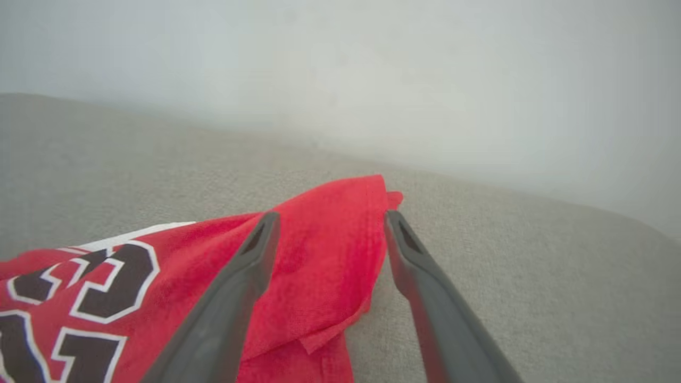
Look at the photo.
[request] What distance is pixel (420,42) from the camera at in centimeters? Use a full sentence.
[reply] Pixel (420,42) lies at roughly 33.4 centimetres from the camera.
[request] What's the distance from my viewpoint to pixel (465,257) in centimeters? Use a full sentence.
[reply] From where the picture was taken, pixel (465,257) is about 19.9 centimetres away.
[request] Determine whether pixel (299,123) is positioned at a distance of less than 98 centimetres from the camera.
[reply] yes
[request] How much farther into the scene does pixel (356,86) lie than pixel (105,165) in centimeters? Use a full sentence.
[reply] Relative to pixel (105,165), pixel (356,86) is further back by 15.1 centimetres.
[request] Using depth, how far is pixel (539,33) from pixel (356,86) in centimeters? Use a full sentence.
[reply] The estimated distance from pixel (356,86) to pixel (539,33) is 23.6 centimetres.
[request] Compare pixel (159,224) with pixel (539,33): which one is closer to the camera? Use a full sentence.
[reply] Measured from the camera, the closer of pixel (159,224) and pixel (539,33) is pixel (159,224).
